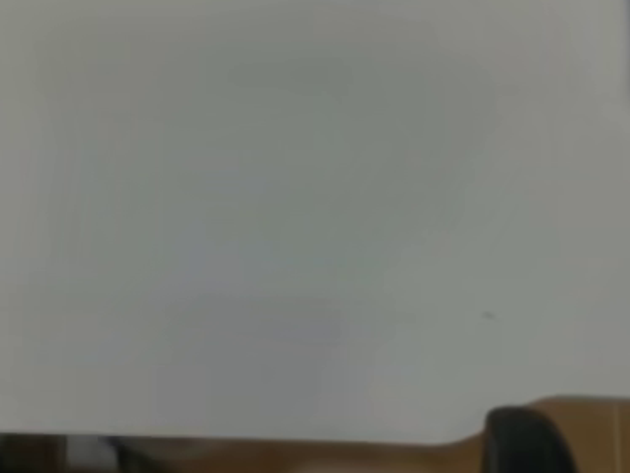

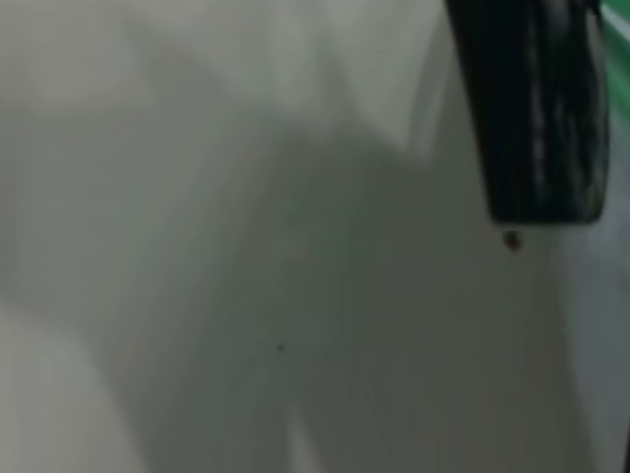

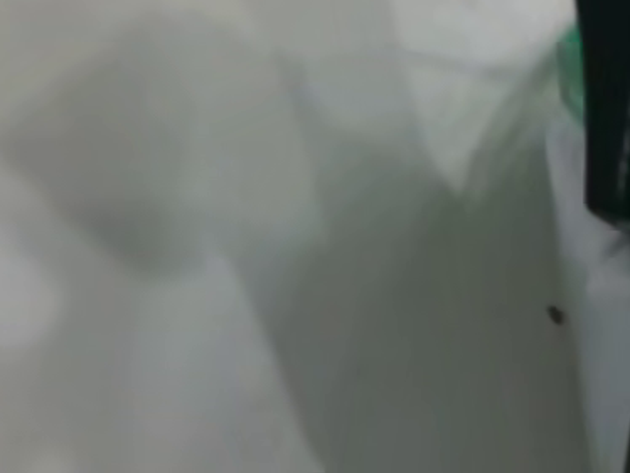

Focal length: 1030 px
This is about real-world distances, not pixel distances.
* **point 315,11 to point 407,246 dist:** 0.09 m
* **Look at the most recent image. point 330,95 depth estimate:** 0.29 m
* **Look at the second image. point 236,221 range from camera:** 0.21 m
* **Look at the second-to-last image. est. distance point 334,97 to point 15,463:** 0.11 m
